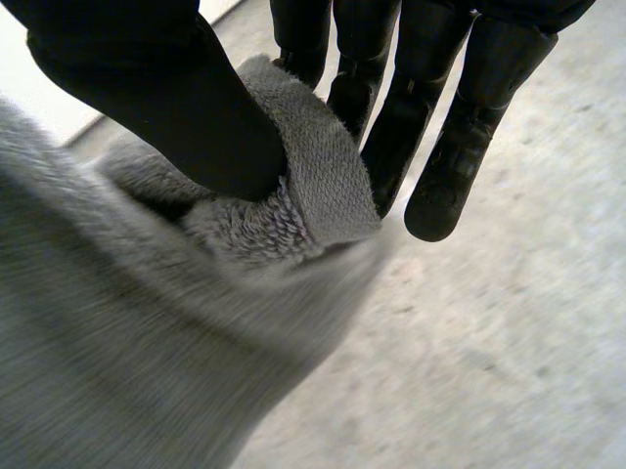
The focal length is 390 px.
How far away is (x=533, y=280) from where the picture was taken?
54.8cm

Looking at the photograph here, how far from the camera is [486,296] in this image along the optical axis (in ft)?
1.788

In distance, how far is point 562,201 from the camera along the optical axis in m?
0.603

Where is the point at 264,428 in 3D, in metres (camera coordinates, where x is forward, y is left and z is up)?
(0.499, 0.059, -0.257)

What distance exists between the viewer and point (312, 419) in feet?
1.624

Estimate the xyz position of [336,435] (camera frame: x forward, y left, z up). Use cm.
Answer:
(48.3, -3.5, -25.7)

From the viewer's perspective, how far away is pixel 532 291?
54.0cm

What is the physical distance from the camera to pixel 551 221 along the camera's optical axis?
589 millimetres

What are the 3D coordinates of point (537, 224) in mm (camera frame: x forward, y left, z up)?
(590, -351, 11)

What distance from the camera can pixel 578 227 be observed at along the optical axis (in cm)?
57.8

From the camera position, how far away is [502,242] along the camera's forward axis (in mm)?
581

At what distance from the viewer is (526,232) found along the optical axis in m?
0.586
